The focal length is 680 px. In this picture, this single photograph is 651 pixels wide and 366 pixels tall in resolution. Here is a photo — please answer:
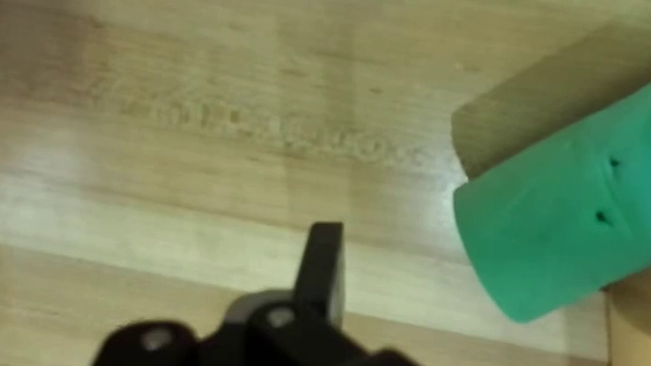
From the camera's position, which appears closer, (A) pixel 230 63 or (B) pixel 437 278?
(A) pixel 230 63

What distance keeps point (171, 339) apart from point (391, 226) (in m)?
0.095

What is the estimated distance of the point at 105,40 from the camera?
18.0 cm

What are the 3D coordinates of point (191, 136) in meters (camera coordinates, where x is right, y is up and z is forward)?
(-0.036, 0.013, 0.189)

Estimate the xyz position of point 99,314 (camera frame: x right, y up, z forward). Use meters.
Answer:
(-0.072, -0.042, 0.228)

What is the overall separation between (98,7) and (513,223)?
11.5cm

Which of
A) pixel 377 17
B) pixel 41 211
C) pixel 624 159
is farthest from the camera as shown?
pixel 41 211

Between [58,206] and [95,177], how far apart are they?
17 millimetres

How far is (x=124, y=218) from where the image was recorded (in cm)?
20.6

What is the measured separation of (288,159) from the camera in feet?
0.614

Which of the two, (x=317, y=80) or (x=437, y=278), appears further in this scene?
(x=437, y=278)

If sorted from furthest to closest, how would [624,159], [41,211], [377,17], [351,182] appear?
[41,211] > [351,182] > [377,17] > [624,159]

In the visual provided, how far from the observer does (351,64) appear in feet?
0.559

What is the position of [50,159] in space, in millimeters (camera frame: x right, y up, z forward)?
(-76, 7, 201)

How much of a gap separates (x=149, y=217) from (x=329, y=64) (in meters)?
0.073

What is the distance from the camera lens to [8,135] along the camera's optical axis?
199mm

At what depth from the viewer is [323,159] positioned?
7.29 inches

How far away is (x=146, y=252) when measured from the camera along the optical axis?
0.211 metres

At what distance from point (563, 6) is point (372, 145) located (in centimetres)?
6.0

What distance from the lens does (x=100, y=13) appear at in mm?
176

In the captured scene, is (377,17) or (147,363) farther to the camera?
(377,17)

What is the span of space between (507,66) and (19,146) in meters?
0.136

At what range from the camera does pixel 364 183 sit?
0.613ft
